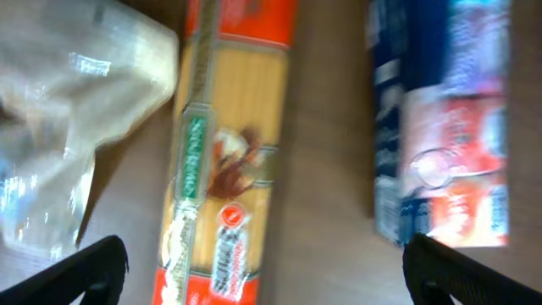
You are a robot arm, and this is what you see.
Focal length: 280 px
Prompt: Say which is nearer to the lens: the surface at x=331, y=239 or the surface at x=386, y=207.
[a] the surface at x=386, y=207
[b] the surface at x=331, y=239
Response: a

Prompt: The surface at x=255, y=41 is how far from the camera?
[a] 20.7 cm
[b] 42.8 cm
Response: a

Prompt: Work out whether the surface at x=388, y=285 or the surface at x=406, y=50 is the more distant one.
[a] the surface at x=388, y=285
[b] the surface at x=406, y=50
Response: a

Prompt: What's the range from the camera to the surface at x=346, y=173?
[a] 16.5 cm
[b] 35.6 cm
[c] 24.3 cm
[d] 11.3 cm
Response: c

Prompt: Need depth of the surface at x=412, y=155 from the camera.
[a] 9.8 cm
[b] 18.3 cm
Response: b

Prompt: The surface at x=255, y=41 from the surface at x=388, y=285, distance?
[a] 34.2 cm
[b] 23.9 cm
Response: b

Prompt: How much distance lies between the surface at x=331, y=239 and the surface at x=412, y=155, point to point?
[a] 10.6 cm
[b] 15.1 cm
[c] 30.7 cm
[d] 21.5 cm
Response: a

